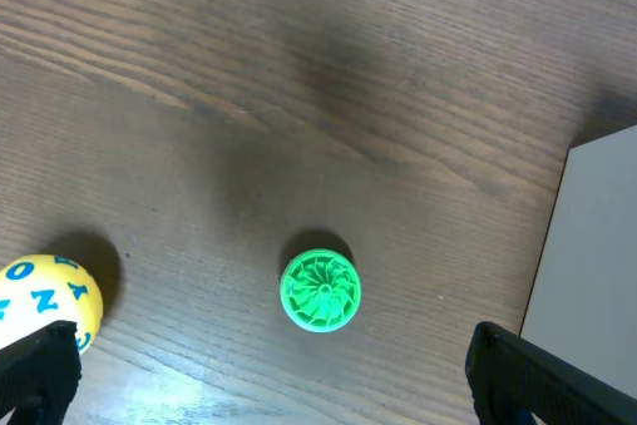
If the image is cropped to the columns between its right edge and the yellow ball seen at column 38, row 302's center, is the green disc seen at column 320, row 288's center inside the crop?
yes
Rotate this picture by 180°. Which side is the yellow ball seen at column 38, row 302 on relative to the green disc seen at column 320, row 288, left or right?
right
